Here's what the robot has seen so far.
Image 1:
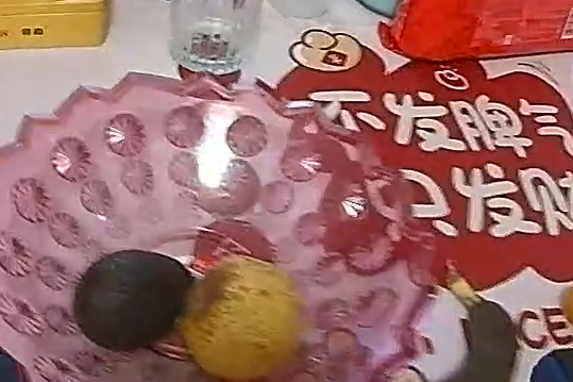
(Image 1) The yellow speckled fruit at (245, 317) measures 0.065 m across.
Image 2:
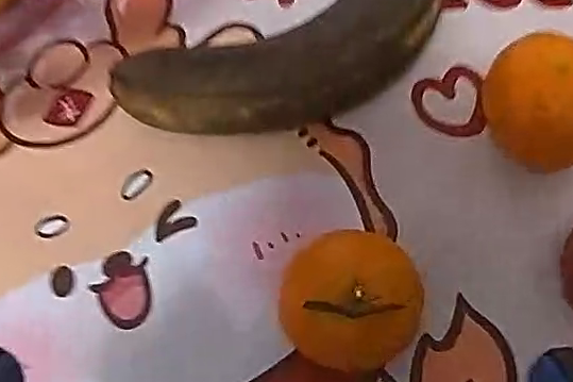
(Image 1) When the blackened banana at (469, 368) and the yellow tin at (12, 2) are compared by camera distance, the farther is the yellow tin.
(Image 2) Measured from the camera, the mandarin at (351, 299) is 0.164 m away.
